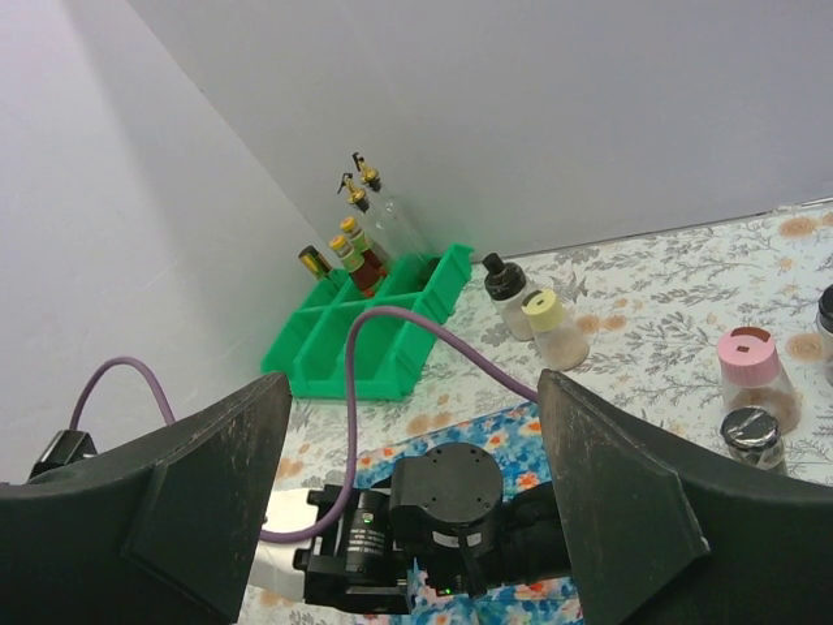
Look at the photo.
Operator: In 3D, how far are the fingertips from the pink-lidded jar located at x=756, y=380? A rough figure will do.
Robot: 43 centimeters
